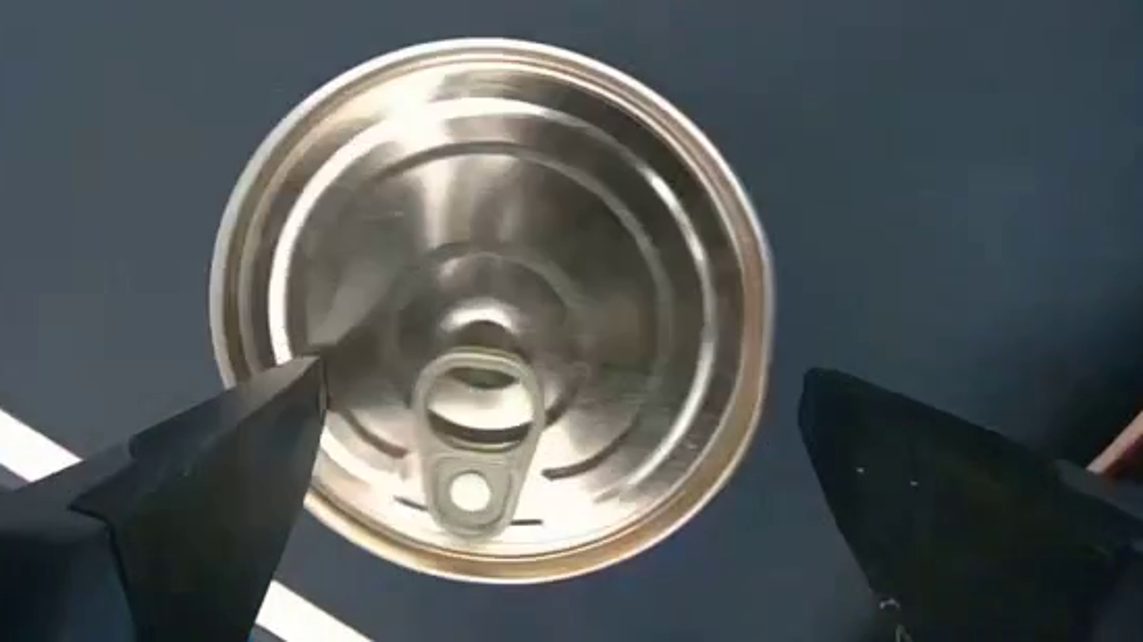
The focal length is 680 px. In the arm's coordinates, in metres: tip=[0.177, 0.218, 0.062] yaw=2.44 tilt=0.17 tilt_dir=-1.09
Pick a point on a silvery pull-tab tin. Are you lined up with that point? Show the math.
Silvery pull-tab tin: at (493, 300)
Spot straight below the gripper: (567, 387)
Gap right in the picture ≈ -0.011 m
Gap up in the picture ≈ 0.015 m
Picture right, in the arm's axes = (cos(yaw), sin(yaw)) = (cos(2.44), sin(2.44)) = (-0.764, 0.645)
Picture up, in the arm's axes = (-sin(yaw), cos(yaw)) = (-0.645, -0.764)
Move = gap right × picture right + gap up × picture up = -0.011 × (-0.764, 0.645) + 0.015 × (-0.645, -0.764) = (-0.001, -0.019) m
Target = tip + move = (0.177, 0.218) + (-0.001, -0.019) = (0.176, 0.199) m
Distance to move = √((-0.001)² + (-0.019)²) = 0.019 m
Lined up (within 0.02 m)? 0.019 < 0.02, so yes
